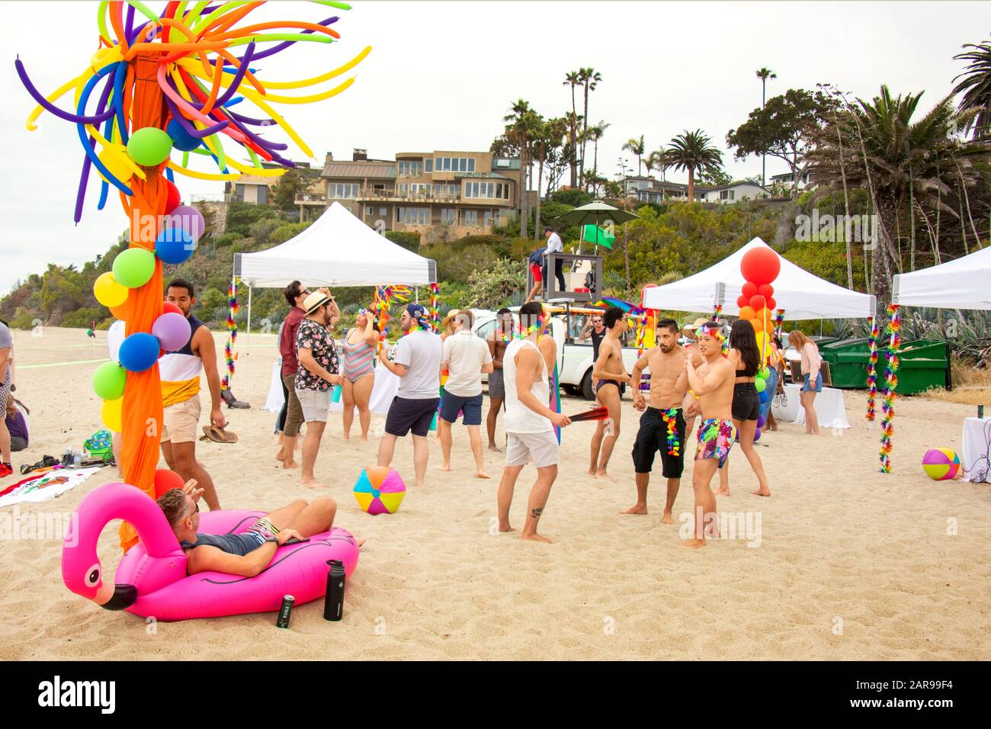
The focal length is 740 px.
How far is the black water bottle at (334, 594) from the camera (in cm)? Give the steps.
Opposite edges: (337, 560), (332, 621)
True size ≈ 33.1 cm
Size in pixels = √((337 − 332)² + (621 − 560)²) = 61 px
Depth = focal length × true size / size in pixels = 740 × 33.1 / 61 = 401.5 cm
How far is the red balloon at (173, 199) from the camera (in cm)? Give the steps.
Opposite edges: (171, 181), (169, 214)
True size ≈ 19.1 cm
Size in pixels = √((171 − 169)² + (214 − 181)²) = 33 px
Depth = focal length × true size / size in pixels = 740 × 19.1 / 33 = 428.3 cm
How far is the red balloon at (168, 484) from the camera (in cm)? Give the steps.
Opposite edges: (157, 469), (157, 499)
True size ≈ 17.0 cm
Size in pixels = 499 − 469 = 30 px
Depth = focal length × true size / size in pixels = 740 × 17.0 / 30 = 419.3 cm
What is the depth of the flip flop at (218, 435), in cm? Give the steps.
Opposite edges: (202, 430), (238, 440)
True size ≈ 33.0 cm
Size in pixels = √((238 − 202)² + (440 − 430)²) = 37 px
Depth = focal length × true size / size in pixels = 740 × 33.0 / 37 = 660.0 cm
